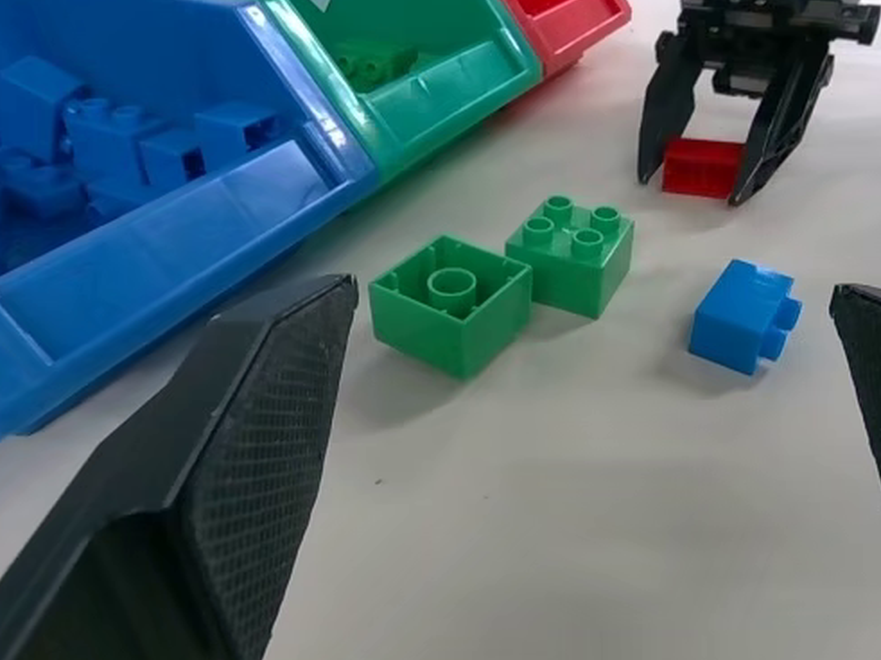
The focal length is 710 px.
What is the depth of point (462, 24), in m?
0.325
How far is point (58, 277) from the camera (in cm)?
15.2
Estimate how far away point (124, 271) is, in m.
0.162
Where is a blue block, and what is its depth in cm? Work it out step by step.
Position in the image: (749, 314)
Edge pixels: (703, 301), (789, 333)
Size in pixels = sqrt((789 - 703)^2 + (333 - 301)^2) = 92 px
Actual size: about 2.5 cm
Depth = focal length * actual size / size in pixels = 710 * 2.5 / 92 = 19.3 cm
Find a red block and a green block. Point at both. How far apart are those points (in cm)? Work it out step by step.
Red block: at (700, 167), depth: about 27.4 cm
Green block: at (453, 302), depth: about 18.8 cm
Offset in the image plane: about 9.7 cm
Depth offset = 27.4 - 18.8 = 8.6 cm
Total distance = sqrt(offset in the image plane^2 + depth offset^2) = sqrt(9.7^2 + 8.6^2) = 13.0 cm
